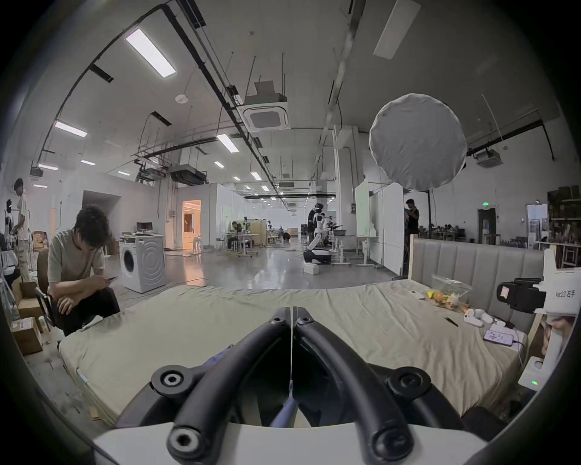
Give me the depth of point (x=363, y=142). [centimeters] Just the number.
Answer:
628
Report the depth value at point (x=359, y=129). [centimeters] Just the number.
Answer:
599
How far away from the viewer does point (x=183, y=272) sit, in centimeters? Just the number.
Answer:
340
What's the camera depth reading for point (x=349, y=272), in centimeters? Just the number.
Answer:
343
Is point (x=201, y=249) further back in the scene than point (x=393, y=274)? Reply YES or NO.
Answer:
YES
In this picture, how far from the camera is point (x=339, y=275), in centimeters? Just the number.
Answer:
329
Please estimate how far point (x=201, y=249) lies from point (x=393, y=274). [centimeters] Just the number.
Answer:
670
